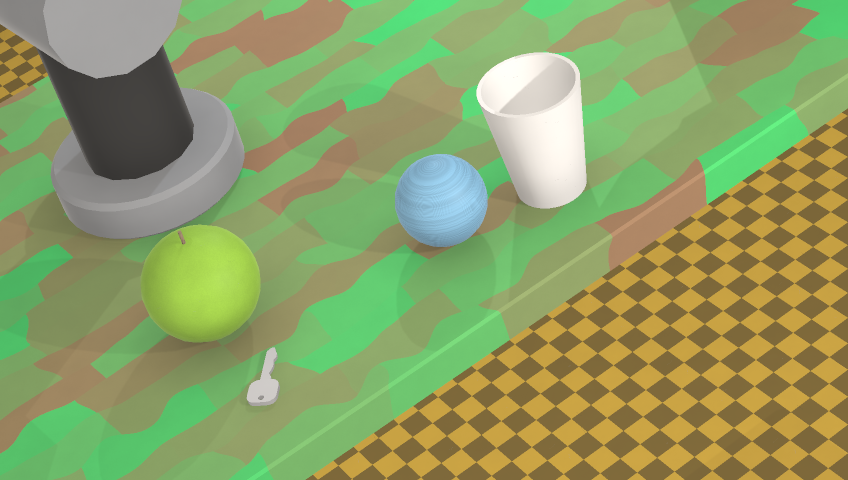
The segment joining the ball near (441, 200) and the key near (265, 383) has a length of 0.17 meters.
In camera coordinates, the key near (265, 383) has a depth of 1.23 meters.
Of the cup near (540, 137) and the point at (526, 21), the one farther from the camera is the point at (526, 21).
